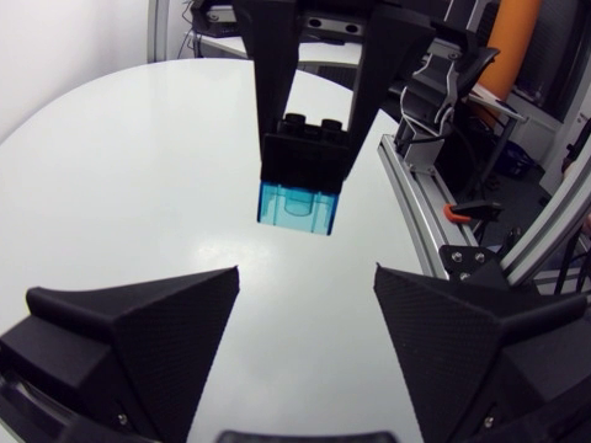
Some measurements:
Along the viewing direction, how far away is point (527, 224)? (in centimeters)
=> 167.2 cm
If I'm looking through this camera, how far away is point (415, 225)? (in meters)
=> 0.356 m
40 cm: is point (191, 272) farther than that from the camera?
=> no
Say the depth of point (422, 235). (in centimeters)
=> 33.0 cm
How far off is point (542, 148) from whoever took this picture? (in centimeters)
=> 232.9 cm
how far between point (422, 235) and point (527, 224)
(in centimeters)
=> 215.8 cm
